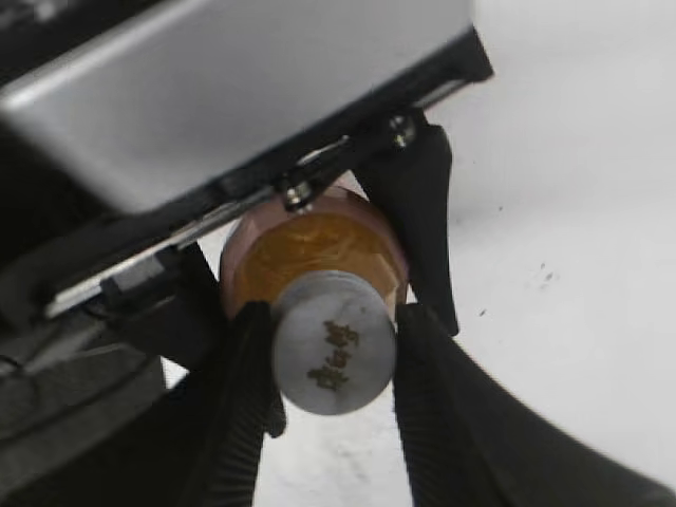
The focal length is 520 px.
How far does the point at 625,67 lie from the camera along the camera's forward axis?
1.058 feet

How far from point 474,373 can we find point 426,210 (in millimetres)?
74

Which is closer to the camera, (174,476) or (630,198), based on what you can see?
(174,476)

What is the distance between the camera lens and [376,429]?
0.355 m

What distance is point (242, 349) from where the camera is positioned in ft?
0.309

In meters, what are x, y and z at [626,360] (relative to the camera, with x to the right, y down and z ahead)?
(0.198, 0.087, 0.362)

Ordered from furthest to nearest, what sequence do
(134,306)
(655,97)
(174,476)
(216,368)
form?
1. (655,97)
2. (134,306)
3. (216,368)
4. (174,476)

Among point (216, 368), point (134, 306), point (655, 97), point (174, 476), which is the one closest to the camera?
point (174, 476)

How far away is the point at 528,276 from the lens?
344 mm

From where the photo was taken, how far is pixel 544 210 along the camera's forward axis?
1.104 feet

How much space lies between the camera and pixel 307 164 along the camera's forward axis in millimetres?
133

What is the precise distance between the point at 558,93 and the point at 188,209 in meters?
0.267

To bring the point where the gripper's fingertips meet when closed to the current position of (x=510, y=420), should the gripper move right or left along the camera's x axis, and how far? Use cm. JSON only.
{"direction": "right", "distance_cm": 2.5}

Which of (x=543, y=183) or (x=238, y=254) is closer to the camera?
(x=238, y=254)

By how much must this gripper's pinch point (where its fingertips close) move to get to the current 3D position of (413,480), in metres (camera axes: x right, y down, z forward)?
(0.015, 0.022, -0.021)

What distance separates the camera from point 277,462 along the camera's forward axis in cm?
35.3

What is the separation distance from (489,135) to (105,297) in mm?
253

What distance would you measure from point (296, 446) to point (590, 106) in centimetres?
29.2

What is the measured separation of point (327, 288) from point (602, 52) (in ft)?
0.958

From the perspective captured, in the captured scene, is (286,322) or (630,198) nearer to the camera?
(286,322)

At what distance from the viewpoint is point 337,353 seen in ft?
0.360

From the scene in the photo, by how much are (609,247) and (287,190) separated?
29.0 centimetres

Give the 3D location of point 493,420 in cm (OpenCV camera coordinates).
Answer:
(2.1, 2.6, 7.3)

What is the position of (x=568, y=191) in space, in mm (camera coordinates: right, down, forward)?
(147, -27, 335)

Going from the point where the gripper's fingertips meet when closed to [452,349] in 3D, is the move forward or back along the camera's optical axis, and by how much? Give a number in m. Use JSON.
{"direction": "back", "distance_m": 0.026}

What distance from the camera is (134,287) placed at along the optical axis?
0.145 m

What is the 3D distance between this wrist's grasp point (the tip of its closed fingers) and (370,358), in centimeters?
1.3
